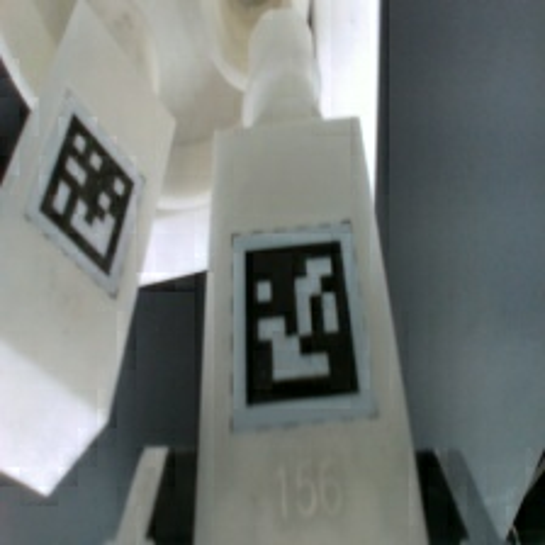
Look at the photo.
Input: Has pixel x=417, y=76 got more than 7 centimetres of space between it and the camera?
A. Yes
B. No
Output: A. Yes
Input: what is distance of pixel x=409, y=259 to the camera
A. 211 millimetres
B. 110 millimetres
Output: A. 211 millimetres
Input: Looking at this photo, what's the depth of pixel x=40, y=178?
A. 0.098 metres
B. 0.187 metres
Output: A. 0.098 metres
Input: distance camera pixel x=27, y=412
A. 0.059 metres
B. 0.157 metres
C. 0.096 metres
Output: C. 0.096 metres
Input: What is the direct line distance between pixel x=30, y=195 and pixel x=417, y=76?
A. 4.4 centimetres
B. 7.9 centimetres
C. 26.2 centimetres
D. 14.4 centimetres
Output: D. 14.4 centimetres
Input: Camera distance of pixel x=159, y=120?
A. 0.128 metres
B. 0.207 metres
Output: A. 0.128 metres
